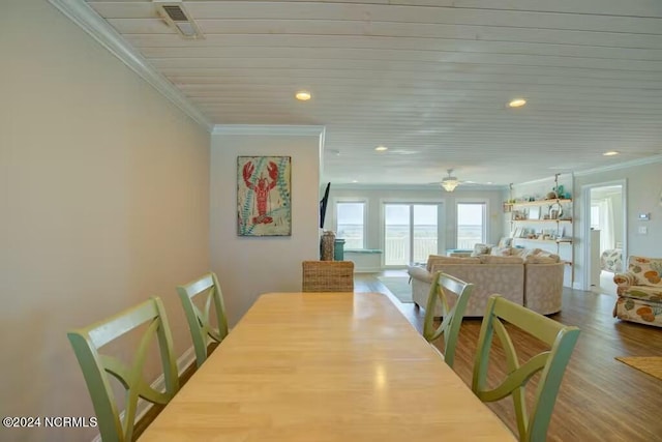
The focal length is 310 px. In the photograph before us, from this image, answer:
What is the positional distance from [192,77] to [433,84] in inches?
69.2

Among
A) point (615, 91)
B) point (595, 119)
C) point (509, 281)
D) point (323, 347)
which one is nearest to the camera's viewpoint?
point (323, 347)

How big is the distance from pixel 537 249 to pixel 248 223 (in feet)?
16.7

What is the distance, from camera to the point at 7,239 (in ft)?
3.88

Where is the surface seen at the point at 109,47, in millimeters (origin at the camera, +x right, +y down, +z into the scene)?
(-1243, -973, 1728)

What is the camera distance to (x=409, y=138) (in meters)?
3.76

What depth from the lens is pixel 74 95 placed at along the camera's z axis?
4.96ft

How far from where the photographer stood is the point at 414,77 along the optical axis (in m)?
2.19

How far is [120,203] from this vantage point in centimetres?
186

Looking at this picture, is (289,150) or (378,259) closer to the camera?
(289,150)

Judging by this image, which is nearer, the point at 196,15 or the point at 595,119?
the point at 196,15

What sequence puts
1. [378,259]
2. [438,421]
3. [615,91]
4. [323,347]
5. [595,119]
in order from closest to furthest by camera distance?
[438,421]
[323,347]
[615,91]
[595,119]
[378,259]

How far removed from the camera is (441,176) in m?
6.66

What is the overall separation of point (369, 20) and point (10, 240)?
1855mm

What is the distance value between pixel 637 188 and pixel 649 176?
24 centimetres

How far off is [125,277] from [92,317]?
32 centimetres

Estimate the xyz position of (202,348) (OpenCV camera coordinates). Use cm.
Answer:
(-60, 59, 143)

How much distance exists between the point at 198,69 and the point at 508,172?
605cm

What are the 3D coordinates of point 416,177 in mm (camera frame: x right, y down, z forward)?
(1909, -972, 6902)

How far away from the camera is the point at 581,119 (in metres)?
3.05

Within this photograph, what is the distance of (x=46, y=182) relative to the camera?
52.9 inches

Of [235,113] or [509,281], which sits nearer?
[235,113]

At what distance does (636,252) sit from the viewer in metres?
5.01
